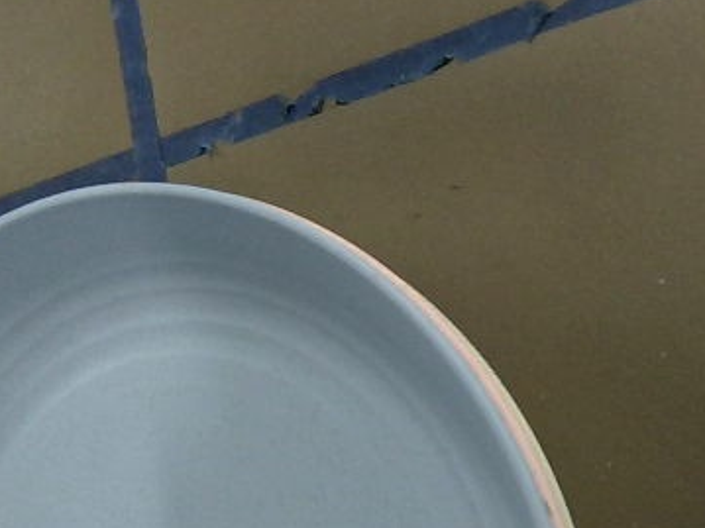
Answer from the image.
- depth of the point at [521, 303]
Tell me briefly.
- 23.4 cm, roughly.
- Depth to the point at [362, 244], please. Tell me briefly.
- About 25.5 cm.
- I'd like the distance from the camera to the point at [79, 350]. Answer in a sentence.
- I'd say 26.4 cm.
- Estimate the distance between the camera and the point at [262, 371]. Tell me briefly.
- Estimated at 24.4 cm.
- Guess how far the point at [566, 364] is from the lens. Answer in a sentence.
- I'd estimate 22.6 cm.
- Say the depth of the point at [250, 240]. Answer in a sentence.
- The point at [250, 240] sits about 23.5 cm away.
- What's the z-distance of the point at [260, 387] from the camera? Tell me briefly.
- About 24.4 cm.
